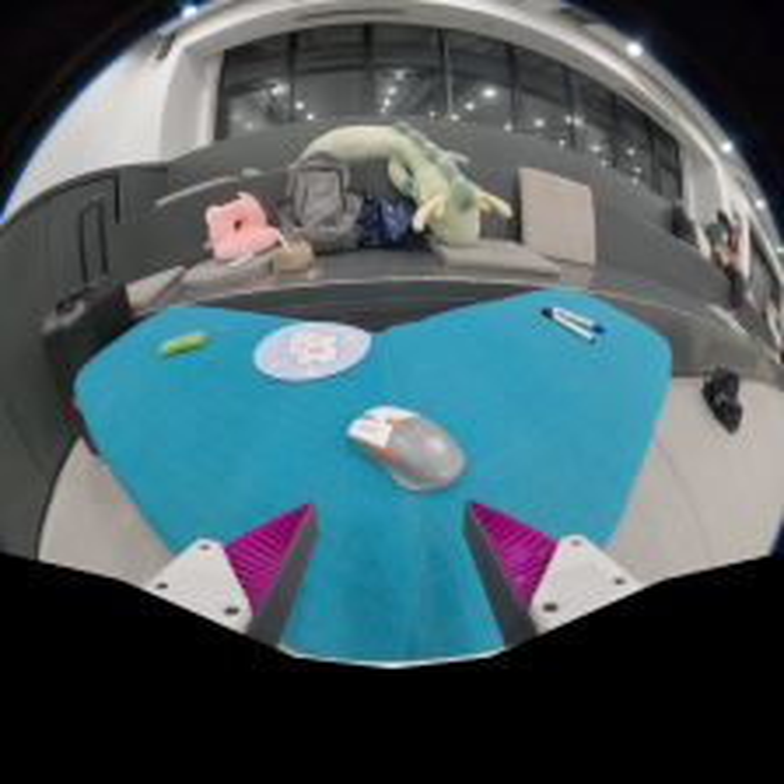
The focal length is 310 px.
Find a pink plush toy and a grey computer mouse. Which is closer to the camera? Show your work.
Pink plush toy: at (239, 225), depth ≈ 106.1 cm
Grey computer mouse: at (407, 446), depth ≈ 28.0 cm
Comparison: 28.0 < 106.1
Answer: grey computer mouse
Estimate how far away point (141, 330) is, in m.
0.611
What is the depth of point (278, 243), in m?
1.096
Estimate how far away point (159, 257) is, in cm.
109.8
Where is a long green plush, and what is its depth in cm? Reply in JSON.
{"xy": [421, 169], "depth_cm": 95.3}
